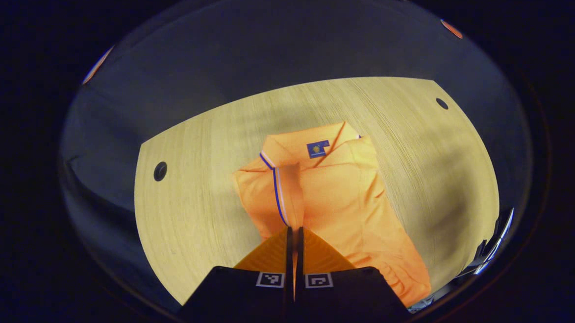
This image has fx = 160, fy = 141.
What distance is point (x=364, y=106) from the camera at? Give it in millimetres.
310
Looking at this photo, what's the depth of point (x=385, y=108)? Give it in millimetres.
301
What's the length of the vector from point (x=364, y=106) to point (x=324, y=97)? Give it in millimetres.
98
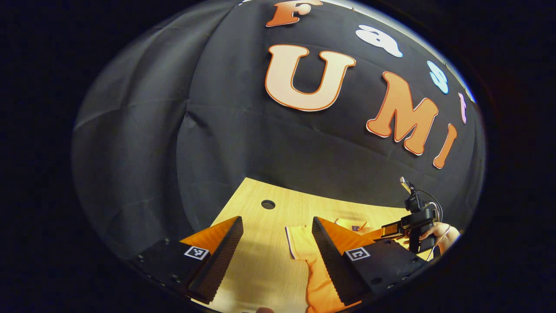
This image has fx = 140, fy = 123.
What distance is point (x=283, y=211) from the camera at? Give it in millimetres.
490
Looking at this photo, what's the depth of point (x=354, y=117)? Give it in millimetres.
431
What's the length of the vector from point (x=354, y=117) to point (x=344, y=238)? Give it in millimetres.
480
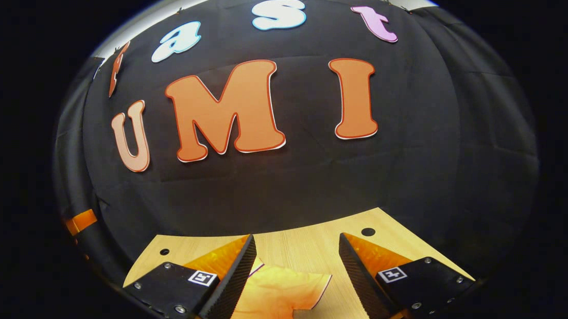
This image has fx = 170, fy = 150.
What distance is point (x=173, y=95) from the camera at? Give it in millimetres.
388
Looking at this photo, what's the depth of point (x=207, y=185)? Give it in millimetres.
501
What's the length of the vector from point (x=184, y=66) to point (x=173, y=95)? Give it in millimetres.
109
